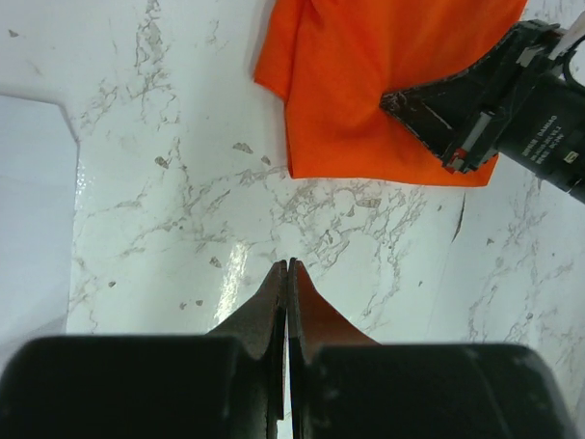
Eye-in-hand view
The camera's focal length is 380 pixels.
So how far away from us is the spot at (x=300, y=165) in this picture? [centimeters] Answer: I'd estimate 29.7 centimeters.
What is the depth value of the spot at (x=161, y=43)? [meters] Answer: Roughly 0.264 meters from the viewpoint.
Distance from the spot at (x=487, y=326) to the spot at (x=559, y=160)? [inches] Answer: 10.2 inches
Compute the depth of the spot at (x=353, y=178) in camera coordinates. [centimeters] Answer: It's about 33.8 centimeters away.
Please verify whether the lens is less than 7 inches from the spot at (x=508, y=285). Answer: no
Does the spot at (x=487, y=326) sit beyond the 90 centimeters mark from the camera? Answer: no
